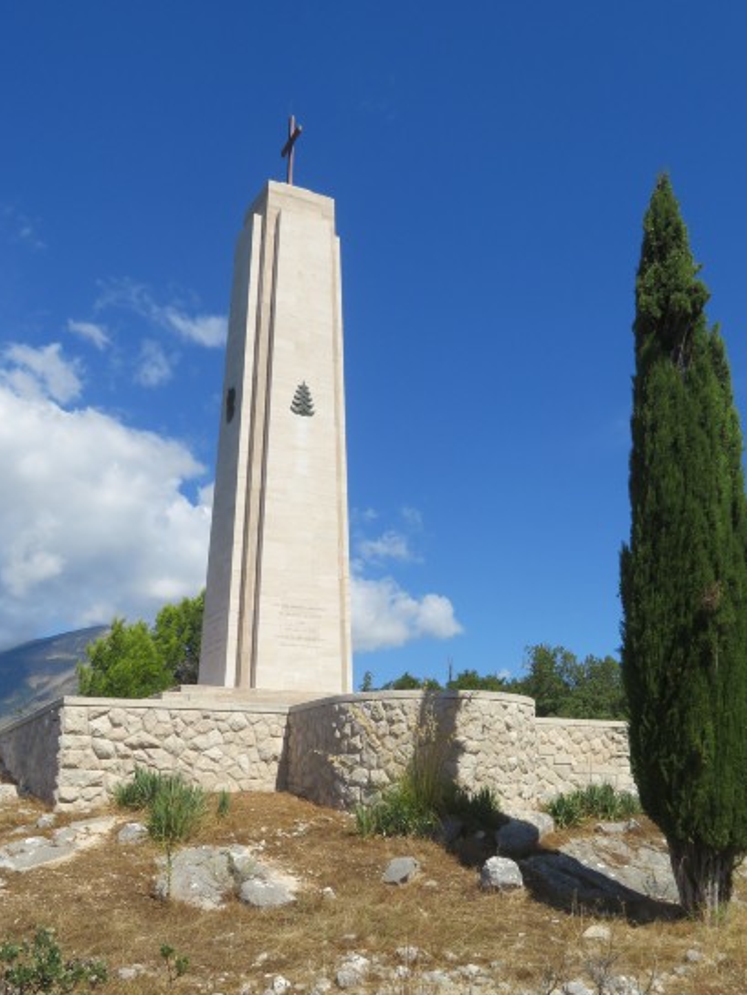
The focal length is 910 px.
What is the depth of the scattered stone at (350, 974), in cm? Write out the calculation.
Edge pixels: (352, 953), (352, 988)
Actual size ≈ 28.8 cm
Size in pixels = 988 - 953 = 35 px
Depth = focal length × actual size / size in pixels = 910 × 28.8 / 35 = 748.8 cm
